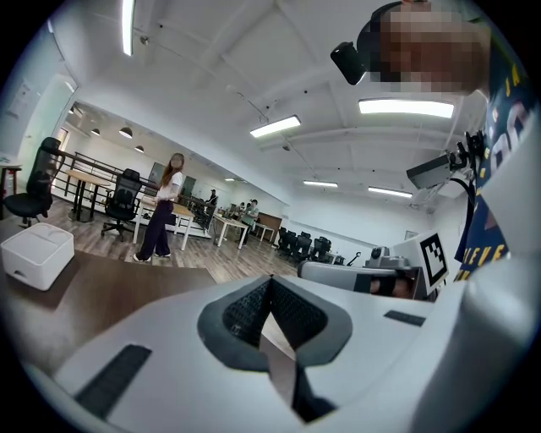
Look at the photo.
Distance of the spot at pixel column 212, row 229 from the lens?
469 cm.

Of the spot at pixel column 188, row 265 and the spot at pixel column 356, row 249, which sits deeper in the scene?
The spot at pixel column 356, row 249.

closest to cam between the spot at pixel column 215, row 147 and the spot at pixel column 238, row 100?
Looks like the spot at pixel column 238, row 100.

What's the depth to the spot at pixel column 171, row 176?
It's about 149 cm away.

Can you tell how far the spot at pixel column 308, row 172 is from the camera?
459 cm, roughly.

